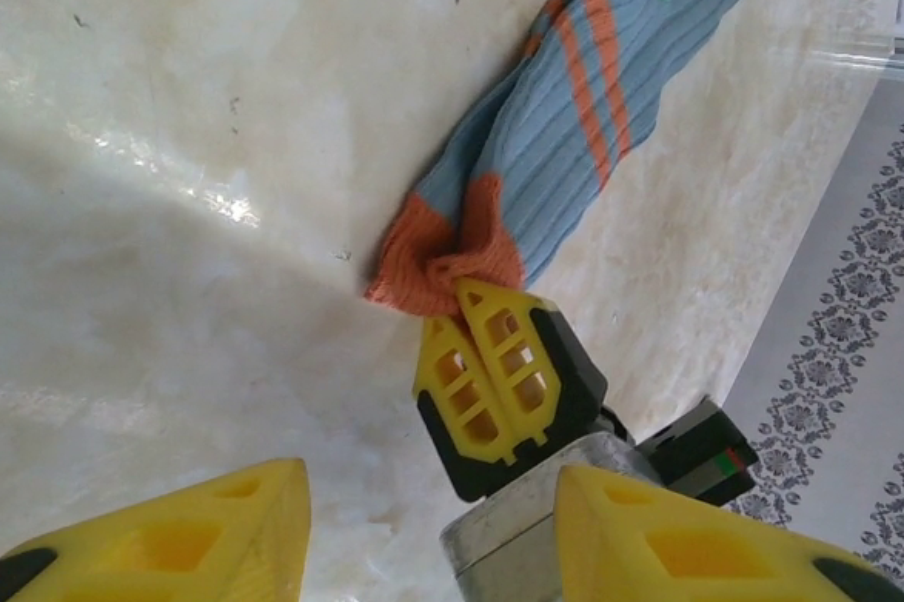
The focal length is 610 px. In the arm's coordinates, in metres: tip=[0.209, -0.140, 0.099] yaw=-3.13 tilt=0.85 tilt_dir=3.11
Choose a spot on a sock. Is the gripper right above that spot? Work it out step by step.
Sock: at (536, 150)
Spot straight below the gripper: (163, 300)
Offset right in the picture ≈ 0.138 m
Offset up in the picture ≈ 0.008 m
Picture right, in the arm's axes = (cos(yaw), sin(yaw)) = (cos(-3.13), sin(-3.13)) = (-1.000, -0.012)
Picture up, in the arm's axes = (-sin(yaw), cos(yaw)) = (0.012, -1.000)
Move = offset right × picture right + offset up × picture up = 0.138 × (-1.000, -0.012) + 0.008 × (0.012, -1.000) = (-0.138, -0.010) m
Goal = tip + move = (0.209, -0.140) + (-0.138, -0.010) = (0.071, -0.150) m
Length of the move = √((-0.138)² + (-0.010)²) = 0.138 m
Lined up (within 0.02 m)? 0.138 ≥ 0.02, so no
